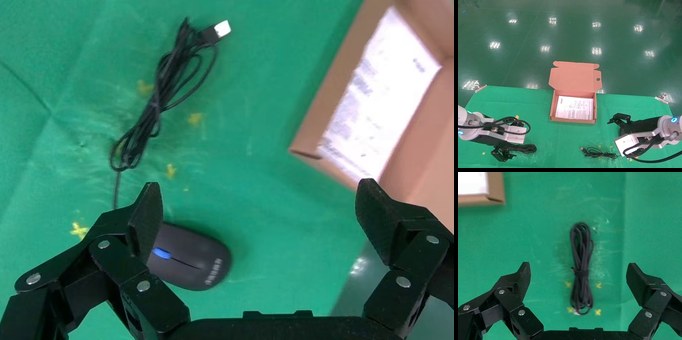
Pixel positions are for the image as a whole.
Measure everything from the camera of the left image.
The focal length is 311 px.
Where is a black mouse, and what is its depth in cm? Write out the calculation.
Location: (188, 257)
Endpoints: (181, 287), (200, 233)
Size in the image = sqrt((200 - 181)**2 + (287 - 233)**2) = 57 px
Real size ~ 6.1 cm
Depth = focal length * real size / size in the image = 311 * 6.1 / 57 = 33.3 cm
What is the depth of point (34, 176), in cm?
24.9
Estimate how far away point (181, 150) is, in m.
0.300
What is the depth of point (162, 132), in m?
0.288
